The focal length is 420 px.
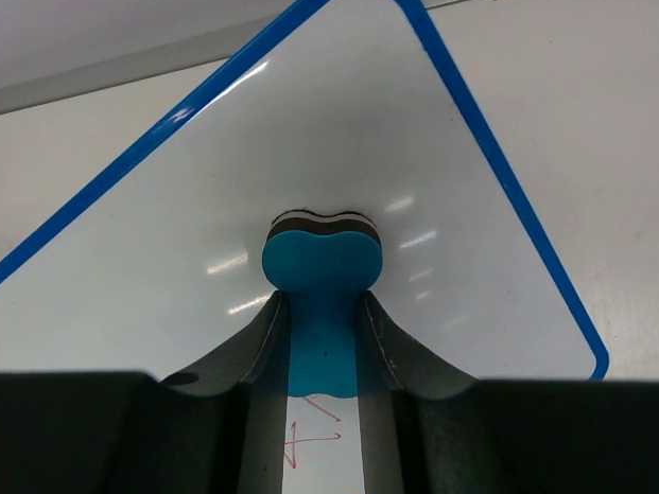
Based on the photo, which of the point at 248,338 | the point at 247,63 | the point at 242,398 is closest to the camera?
the point at 242,398

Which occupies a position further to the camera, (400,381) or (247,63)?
(247,63)

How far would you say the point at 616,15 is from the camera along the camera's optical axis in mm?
235

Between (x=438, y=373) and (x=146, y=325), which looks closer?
(x=438, y=373)

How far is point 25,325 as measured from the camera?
0.531 ft

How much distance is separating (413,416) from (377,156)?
110mm

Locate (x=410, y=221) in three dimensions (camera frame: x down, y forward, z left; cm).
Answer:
(-1.0, 15.6, -3.0)

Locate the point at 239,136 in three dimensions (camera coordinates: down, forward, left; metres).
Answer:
(-0.037, 0.138, 0.030)

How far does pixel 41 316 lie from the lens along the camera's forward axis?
161 millimetres

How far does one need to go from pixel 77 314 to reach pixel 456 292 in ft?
0.51

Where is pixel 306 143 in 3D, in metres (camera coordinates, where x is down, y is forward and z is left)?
(-0.035, 0.141, 0.008)

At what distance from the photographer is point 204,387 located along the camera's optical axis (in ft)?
0.22

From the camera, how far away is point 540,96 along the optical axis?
244 mm

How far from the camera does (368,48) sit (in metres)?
0.13

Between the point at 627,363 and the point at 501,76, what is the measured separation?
0.586 feet

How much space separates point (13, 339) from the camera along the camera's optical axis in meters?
0.16

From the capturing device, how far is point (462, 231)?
0.16 m

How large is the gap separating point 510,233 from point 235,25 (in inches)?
10.27

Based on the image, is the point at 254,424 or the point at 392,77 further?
the point at 392,77

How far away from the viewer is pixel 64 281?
0.15 metres

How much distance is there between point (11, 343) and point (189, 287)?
0.08m

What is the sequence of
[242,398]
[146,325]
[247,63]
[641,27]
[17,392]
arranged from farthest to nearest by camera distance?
[641,27], [146,325], [247,63], [242,398], [17,392]

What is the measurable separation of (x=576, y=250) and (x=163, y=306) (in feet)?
0.72
